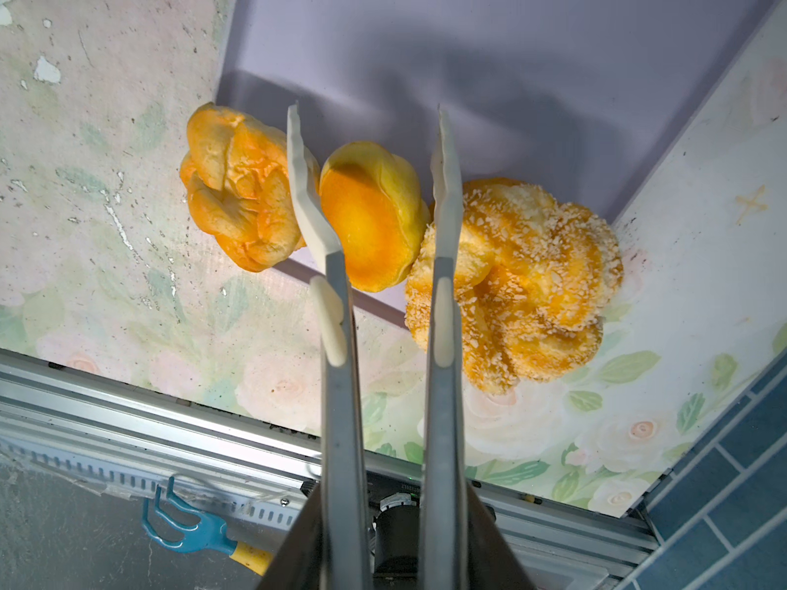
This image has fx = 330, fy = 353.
Prompt: For reaching the knotted bun near column 240, row 188, does the lavender tray near column 469, row 62 go up or down in the picture? Format: JSON
Response: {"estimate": "down"}

Prompt: The lavender tray near column 469, row 62 is the destination. Which way should the knotted bun near column 240, row 188 be pushed: left or right? Format: JSON
Response: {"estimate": "right"}

Prompt: Which horizontal direction does the knotted bun near column 240, row 188 take toward the smooth bun near column 368, row 214 in this image, right or left? Format: JSON
Response: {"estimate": "right"}

Prompt: Direction in the image for moving the lavender tray near column 469, row 62 to the smooth bun near column 368, row 214? Answer up or down. Format: JSON
Response: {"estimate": "down"}

